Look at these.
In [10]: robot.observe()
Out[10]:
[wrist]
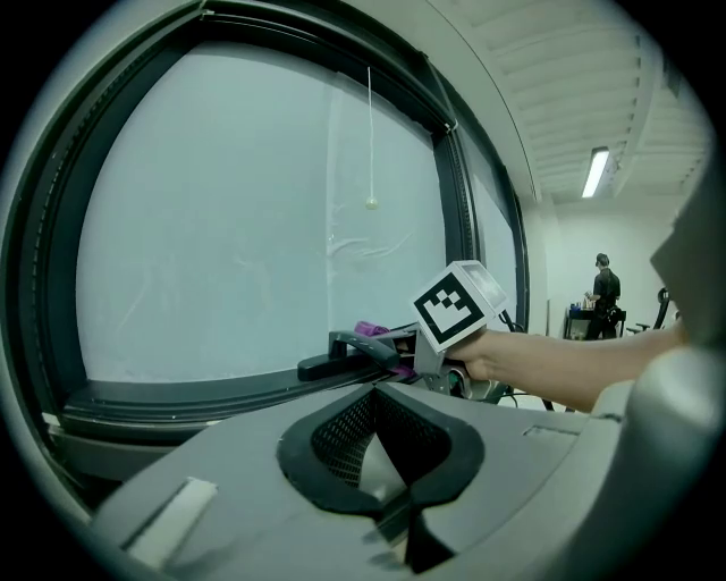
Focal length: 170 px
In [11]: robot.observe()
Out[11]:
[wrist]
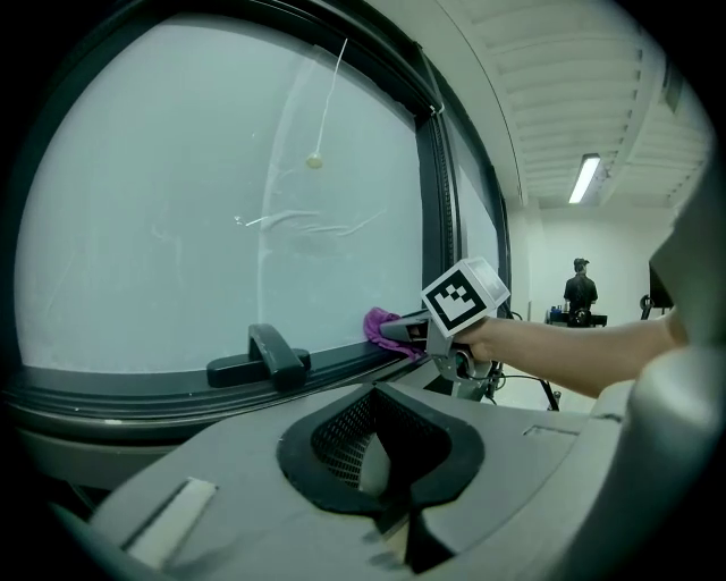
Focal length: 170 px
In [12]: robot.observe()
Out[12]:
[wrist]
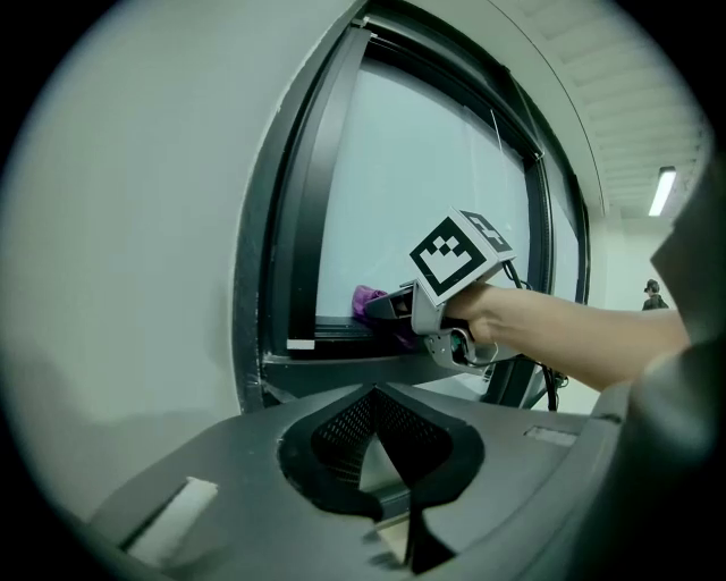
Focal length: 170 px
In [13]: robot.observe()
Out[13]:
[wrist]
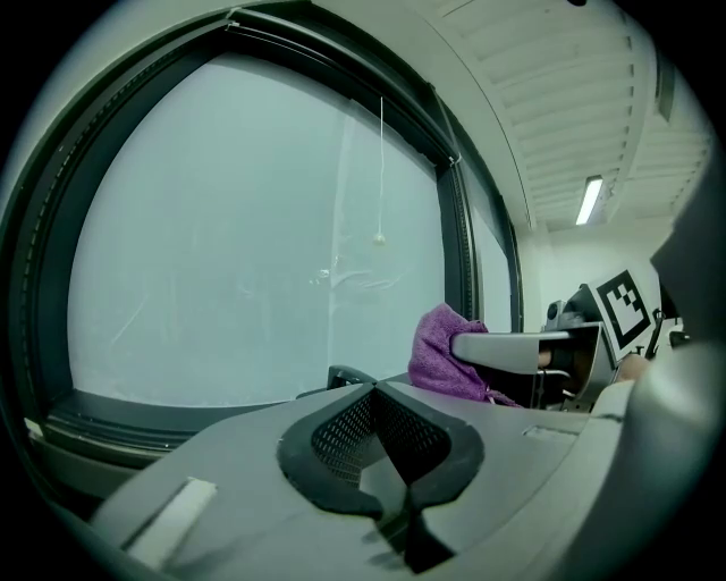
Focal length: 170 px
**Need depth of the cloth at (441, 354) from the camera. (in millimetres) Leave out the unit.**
145

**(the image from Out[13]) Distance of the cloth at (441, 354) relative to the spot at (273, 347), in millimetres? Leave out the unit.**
207

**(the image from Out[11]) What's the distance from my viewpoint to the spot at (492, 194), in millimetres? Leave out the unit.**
1496

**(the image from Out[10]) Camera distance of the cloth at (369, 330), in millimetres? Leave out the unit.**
275

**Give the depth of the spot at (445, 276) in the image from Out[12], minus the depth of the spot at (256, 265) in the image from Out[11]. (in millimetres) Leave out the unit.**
-59

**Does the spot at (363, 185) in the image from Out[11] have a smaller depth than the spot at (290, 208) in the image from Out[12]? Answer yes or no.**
No.

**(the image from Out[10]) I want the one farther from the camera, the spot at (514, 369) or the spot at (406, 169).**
spot at (406, 169)

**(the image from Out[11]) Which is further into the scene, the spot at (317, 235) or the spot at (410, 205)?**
spot at (410, 205)

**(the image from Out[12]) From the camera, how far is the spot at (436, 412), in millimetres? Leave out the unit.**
66

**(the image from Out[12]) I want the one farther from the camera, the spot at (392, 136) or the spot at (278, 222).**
spot at (392, 136)

